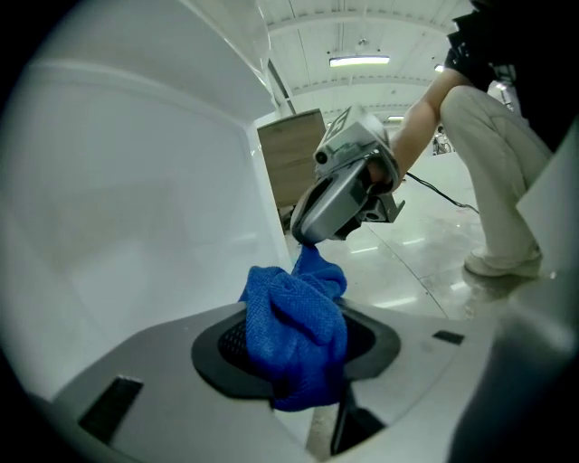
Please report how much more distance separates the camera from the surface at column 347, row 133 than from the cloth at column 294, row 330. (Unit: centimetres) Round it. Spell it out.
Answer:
six centimetres
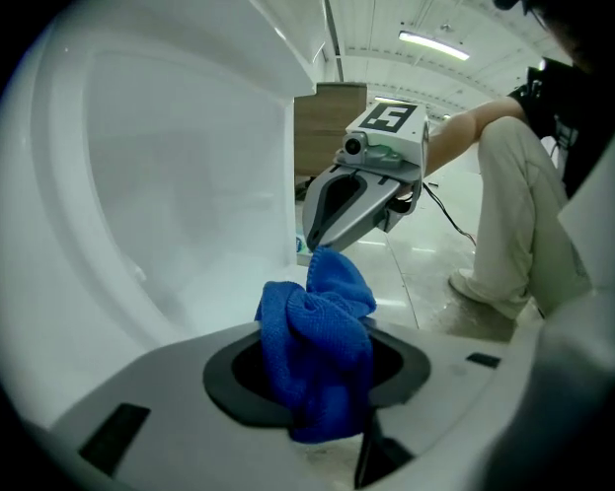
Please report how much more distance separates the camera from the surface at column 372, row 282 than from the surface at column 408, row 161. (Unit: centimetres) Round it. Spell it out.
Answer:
twenty-six centimetres
